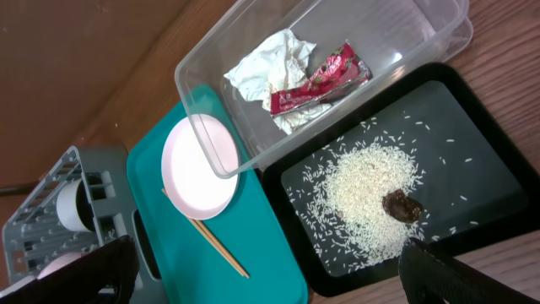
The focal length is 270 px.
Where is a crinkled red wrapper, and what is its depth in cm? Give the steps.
Position in the image: (343, 68)
Edge pixels: (279, 115), (360, 59)
Size in the image = √((360 − 279)² + (115 − 59)²) = 98 px
Real size ≈ 12.4 cm
Distance from the camera = focal length × real size ÷ size in the image = 270 × 12.4 ÷ 98 = 34.2 cm
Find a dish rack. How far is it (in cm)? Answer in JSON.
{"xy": [38, 240], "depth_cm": 80.5}
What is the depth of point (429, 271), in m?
0.08
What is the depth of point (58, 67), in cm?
53.5
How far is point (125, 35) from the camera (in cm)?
53.4
